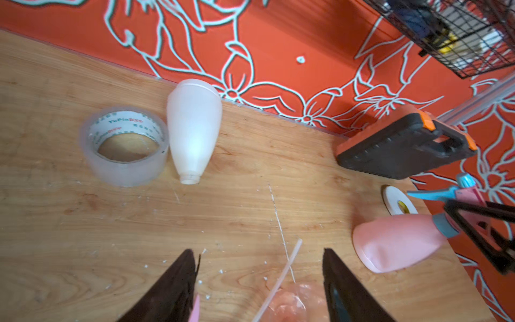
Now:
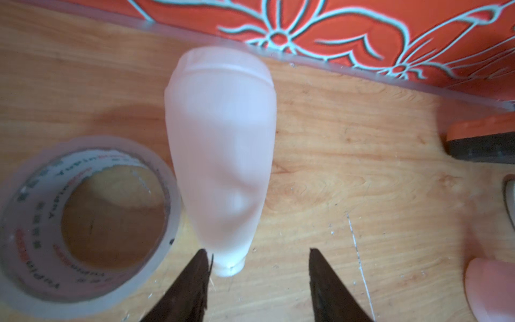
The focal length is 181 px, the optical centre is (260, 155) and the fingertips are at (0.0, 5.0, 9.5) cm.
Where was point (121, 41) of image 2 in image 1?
[143, 82]
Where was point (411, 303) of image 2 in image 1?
[311, 240]
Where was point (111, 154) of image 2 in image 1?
[136, 118]
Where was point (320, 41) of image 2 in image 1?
[256, 97]
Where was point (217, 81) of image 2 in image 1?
[194, 89]
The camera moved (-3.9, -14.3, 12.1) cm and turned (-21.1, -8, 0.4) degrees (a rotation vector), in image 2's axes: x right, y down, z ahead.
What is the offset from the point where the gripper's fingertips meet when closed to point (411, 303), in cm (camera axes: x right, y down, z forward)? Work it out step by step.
Match in image 1: (311, 240)
Lens distortion: small
Corrected for the turn = (311, 240) rotated by (21.1, 8, -0.4) degrees = (334, 169)
Disparity in y = 169 - 303 = -134 px
Pixels from centre = 169 - 155 = 14 px
Depth = (focal length * move down - pixels from centre * move ahead) / disparity = (181 * (-14.3) - 14 * 12.1) / (-134) = (-2588.3 - 169.4) / (-134) = -2757.7 / (-134) = 20.6 cm
Right of the camera: about 17.2 cm
Down from the camera: about 15.8 cm
From the fingertips = (right, down, depth) - fingertips = (17.2, 15.8, 20.6) - (0.0, 5.0, 9.5) = (17.2, 10.8, 11.1) cm
Between the fingers? no
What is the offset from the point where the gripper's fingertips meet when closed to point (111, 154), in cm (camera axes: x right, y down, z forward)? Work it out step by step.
Match in image 1: (136, 118)
Lens distortion: small
Corrected for the turn = (136, 118) rotated by (21.1, 8, -0.4) degrees = (155, 47)
Disparity in y = 47 - 154 = -107 px
Pixels from centre = 47 - 155 = -108 px
Depth = (focal length * move down - pixels from centre * move ahead) / disparity = (181 * (-14.3) - (-108) * 12.1) / (-107) = (-2588.3 - (-1306.8)) / (-107) = -1281.5 / (-107) = 12.0 cm
Right of the camera = (x - centre x) * depth / focal length = (111 - 260) * 12.0 / 181 = -9.9 cm
Down from the camera = (y - centre y) * depth / focal length = (154 - 155) * 12.0 / 181 = -0.1 cm
From the fingertips = (right, down, depth) - fingertips = (-9.9, -0.1, 12.0) - (0.0, 5.0, 9.5) = (-9.9, -5.1, 2.5) cm
Between the fingers? no
